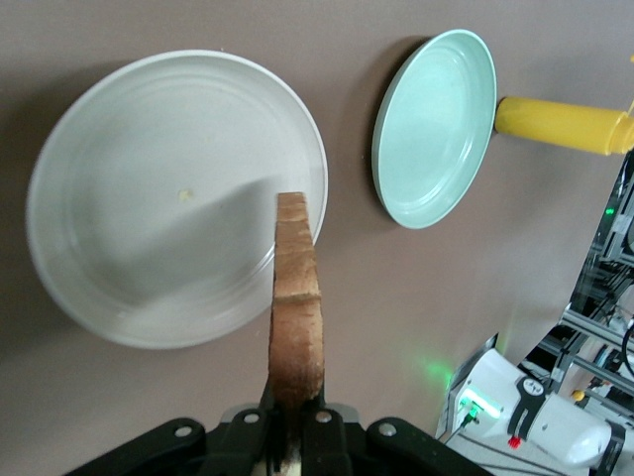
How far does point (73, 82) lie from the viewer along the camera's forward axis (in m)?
0.205

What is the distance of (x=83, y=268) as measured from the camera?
8.80 inches

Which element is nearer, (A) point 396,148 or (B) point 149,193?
(B) point 149,193

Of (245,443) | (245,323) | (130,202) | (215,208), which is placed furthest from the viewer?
(245,323)

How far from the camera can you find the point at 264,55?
26.7cm

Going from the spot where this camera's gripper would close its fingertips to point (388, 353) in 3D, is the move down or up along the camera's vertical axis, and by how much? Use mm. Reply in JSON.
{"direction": "down", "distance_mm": 102}

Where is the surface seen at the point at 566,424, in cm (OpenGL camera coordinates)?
(47.2, -35.1, -73.0)

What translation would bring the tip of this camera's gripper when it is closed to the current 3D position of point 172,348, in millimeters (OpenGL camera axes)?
(-97, -15, -114)

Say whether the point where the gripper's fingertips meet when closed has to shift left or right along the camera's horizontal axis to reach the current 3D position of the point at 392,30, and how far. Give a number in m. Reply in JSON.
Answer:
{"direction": "right", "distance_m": 0.074}

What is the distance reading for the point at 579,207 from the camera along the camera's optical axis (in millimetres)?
988

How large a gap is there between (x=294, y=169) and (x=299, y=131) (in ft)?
0.098

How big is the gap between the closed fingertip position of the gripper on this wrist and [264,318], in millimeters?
203

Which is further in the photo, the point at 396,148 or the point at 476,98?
the point at 476,98

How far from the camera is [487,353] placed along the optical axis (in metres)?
0.864

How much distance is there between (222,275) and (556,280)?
1.136m

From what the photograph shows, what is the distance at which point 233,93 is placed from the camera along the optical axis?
251 mm

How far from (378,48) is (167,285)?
263 millimetres

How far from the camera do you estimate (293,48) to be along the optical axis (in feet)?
0.918

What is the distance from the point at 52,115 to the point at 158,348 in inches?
6.30

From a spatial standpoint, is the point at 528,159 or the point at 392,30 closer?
the point at 392,30

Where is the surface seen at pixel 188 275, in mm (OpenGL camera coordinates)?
(-95, -24, -278)

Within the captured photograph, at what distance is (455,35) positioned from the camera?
1.171 ft

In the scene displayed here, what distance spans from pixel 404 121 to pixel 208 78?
215 mm

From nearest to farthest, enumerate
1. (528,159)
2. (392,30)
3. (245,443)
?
(245,443) → (392,30) → (528,159)

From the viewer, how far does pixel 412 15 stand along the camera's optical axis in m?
0.345

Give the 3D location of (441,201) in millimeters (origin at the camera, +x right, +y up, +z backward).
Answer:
(147, 49, -466)

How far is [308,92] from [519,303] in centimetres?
86.9
